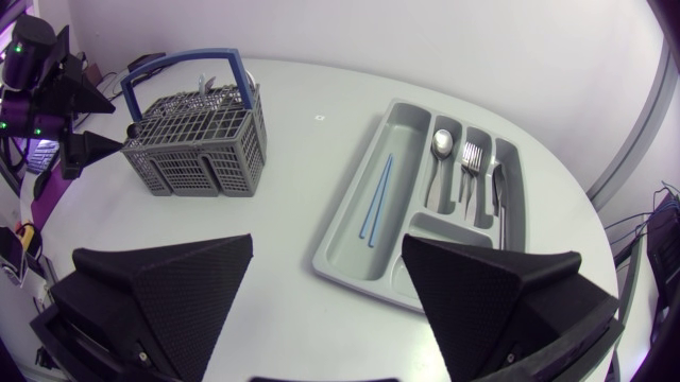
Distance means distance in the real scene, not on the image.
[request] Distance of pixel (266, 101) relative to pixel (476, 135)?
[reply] Roughly 47.1 cm
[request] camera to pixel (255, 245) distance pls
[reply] Roughly 30.9 cm
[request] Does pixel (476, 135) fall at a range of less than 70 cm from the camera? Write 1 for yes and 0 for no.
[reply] 1
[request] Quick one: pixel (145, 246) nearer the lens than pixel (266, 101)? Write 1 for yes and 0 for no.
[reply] 1
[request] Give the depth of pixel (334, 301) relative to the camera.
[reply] Roughly 26.3 cm
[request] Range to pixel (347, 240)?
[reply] Roughly 31.4 cm
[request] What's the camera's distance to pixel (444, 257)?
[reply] Roughly 6.9 cm
